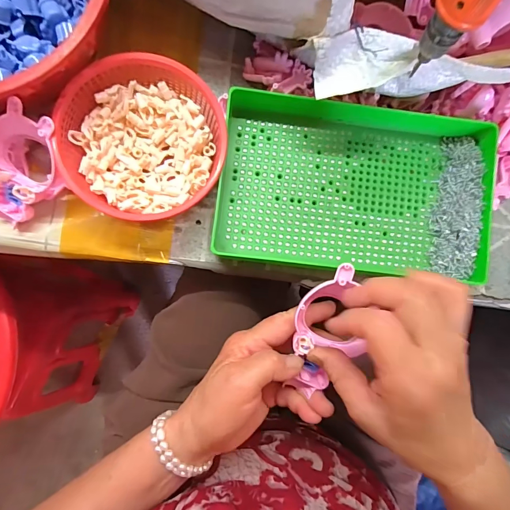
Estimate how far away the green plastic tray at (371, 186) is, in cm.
31.3
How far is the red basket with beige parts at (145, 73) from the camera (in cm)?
29.8
